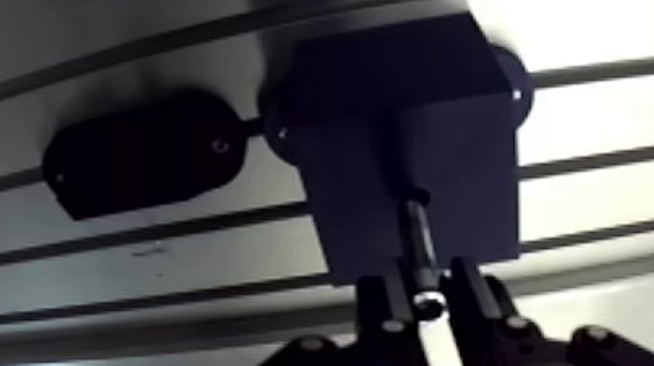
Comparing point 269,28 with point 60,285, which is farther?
point 60,285

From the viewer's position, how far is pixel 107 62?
266 millimetres

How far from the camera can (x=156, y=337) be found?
364 millimetres

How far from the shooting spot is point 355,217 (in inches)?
8.68

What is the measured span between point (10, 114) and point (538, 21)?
24.8cm

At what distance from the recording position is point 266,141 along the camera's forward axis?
0.933 feet

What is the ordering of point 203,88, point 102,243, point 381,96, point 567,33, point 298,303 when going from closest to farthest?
1. point 381,96
2. point 567,33
3. point 203,88
4. point 102,243
5. point 298,303

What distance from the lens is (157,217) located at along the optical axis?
31.3cm

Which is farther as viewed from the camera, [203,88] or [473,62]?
[203,88]

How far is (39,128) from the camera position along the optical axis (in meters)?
0.28

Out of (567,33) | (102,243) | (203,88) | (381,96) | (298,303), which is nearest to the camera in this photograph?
(381,96)

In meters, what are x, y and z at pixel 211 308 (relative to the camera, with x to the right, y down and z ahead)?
(-0.068, 0.073, 0.356)

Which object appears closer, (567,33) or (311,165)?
(311,165)

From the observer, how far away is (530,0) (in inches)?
9.50

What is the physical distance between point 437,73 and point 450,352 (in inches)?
8.42

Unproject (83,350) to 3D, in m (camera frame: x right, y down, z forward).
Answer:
(-0.157, 0.107, 0.369)

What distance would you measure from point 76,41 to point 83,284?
0.15m

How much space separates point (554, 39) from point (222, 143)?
0.15m

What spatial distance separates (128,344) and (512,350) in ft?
0.98

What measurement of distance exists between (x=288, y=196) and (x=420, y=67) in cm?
11.3

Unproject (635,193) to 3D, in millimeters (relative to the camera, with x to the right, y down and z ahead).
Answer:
(163, 4, 300)

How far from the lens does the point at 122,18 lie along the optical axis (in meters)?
0.25

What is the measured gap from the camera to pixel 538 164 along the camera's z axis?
11.69 inches
